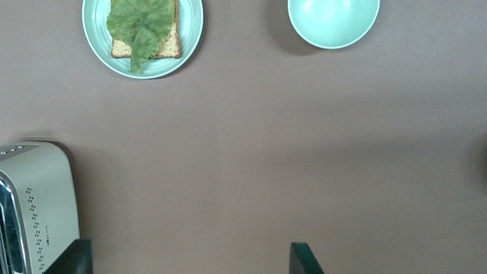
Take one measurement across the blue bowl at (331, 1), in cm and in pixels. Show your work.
True size ≈ 13.3 cm
Endpoints: (288, 1), (379, 1)
Size in pixels = 379 - 288 = 91 px
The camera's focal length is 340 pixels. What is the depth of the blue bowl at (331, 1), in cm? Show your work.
Depth = focal length · true size / size in pixels = 340 · 13.3 / 91 = 49.7 cm
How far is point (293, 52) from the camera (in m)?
0.562
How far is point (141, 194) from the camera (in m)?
0.620
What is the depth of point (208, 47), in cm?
56.7
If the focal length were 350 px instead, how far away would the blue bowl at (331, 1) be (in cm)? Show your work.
Depth = focal length · true size / size in pixels = 350 · 13.3 / 91 = 51.2 cm
